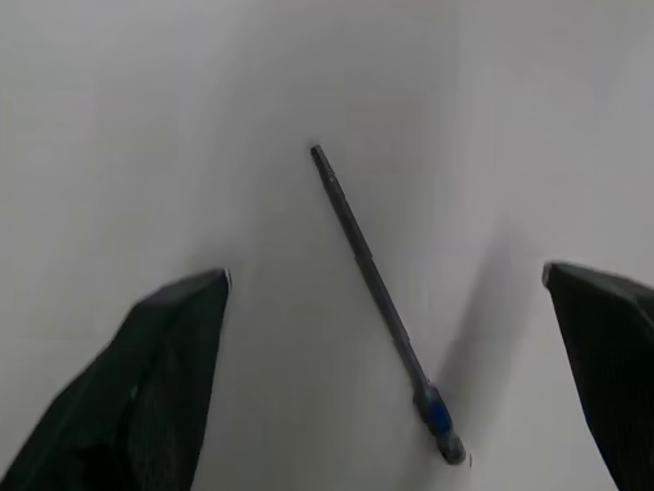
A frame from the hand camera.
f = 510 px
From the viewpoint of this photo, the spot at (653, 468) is 67 mm away.
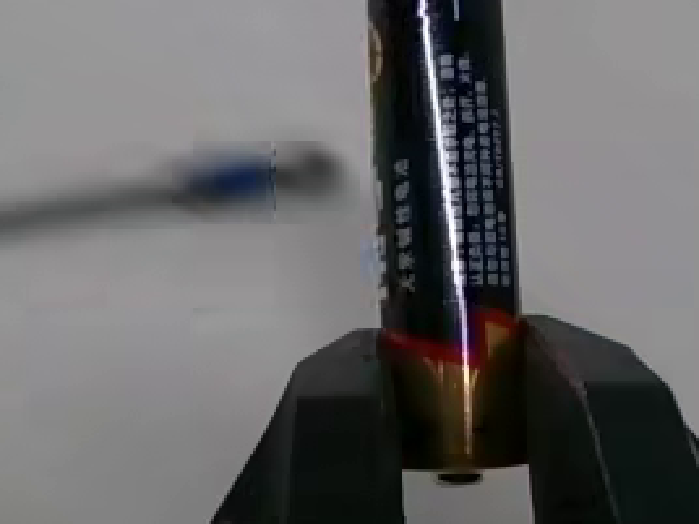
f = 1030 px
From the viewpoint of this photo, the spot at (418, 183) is 98 mm away.
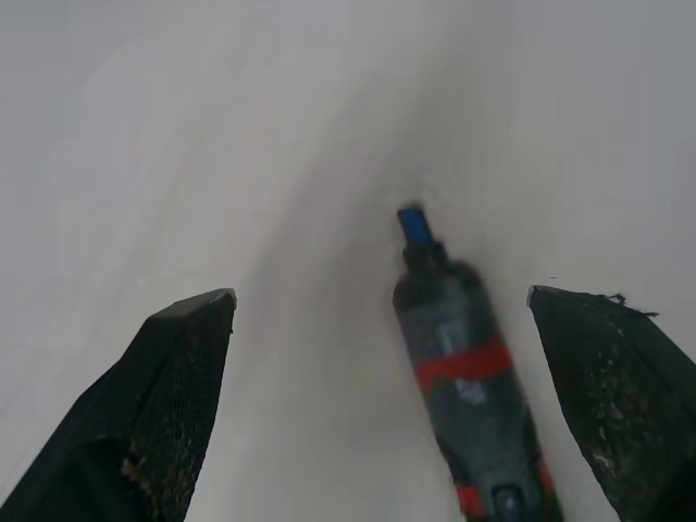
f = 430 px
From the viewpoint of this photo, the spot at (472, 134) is 179 mm away.
